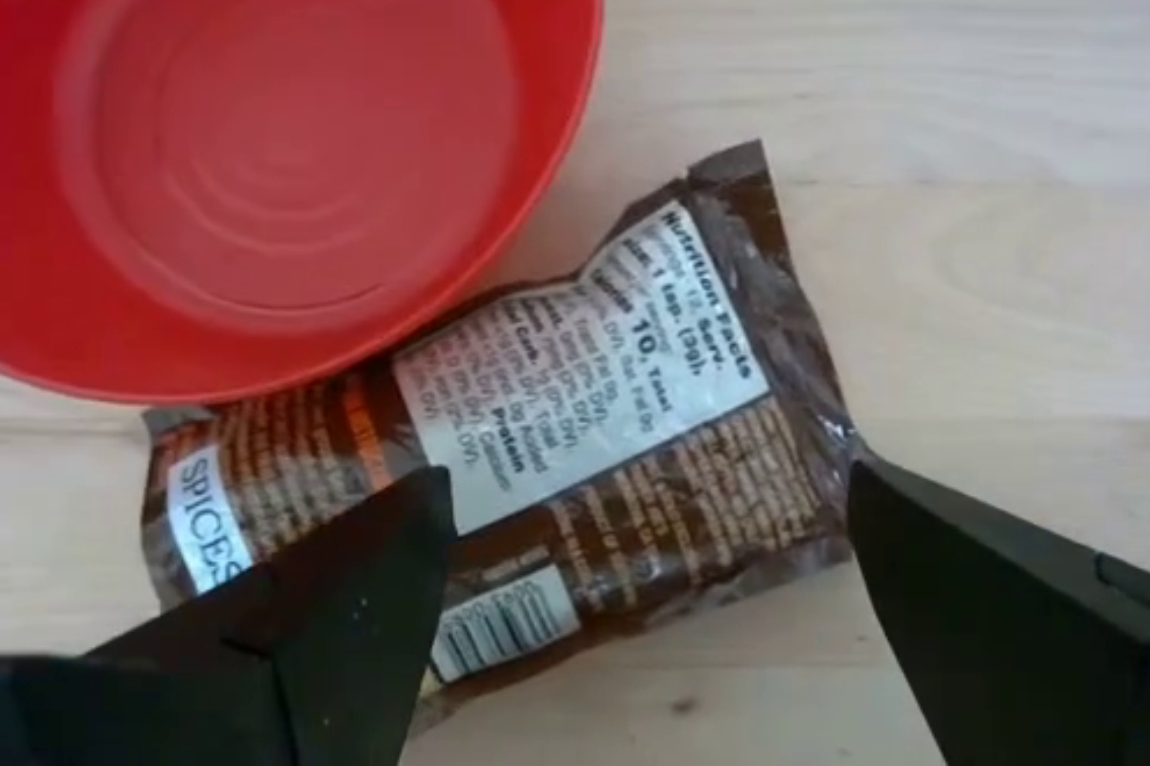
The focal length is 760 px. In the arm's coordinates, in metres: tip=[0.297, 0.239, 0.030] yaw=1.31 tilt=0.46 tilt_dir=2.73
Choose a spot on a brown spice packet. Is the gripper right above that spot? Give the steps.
Brown spice packet: at (619, 395)
Where the gripper would land: (634, 483)
Error right in the picture ≈ -0.003 m
Error up in the picture ≈ 0.014 m
Picture right, in the arm's axes = (cos(yaw), sin(yaw)) = (cos(1.31), sin(1.31)) = (0.258, 0.966)
Picture up, in the arm's axes = (-sin(yaw), cos(yaw)) = (-0.966, 0.258)
Move = error right × picture right + error up × picture up = -0.003 × (0.258, 0.966) + 0.014 × (-0.966, 0.258) = (-0.014, 0.001) m
Target = tip + move = (0.297, 0.239) + (-0.014, 0.001) = (0.283, 0.240) m
Length of the move = √((-0.014)² + 0.001²) = 0.014 m
Lined up (within 0.02 m)? 0.014 < 0.02, so yes
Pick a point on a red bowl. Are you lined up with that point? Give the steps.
Red bowl: at (200, 138)
Where the gripper would land: (634, 483)
Error right in the picture ≈ -0.079 m
Error up in the picture ≈ 0.063 m
Picture right, in the arm's axes = (cos(yaw), sin(yaw)) = (cos(1.31), sin(1.31)) = (0.258, 0.966)
Picture up, in the arm's axes = (-sin(yaw), cos(yaw)) = (-0.966, 0.258)
Move = error right × picture right + error up × picture up = -0.079 × (0.258, 0.966) + 0.063 × (-0.966, 0.258) = (-0.081, -0.060) m
Target = tip + move = (0.297, 0.239) + (-0.081, -0.060) = (0.216, 0.179) m
Length of the move = √((-0.081)² + (-0.060)²) = 0.101 m
Lined up (within 0.02 m)? 0.101 ≥ 0.02, so no
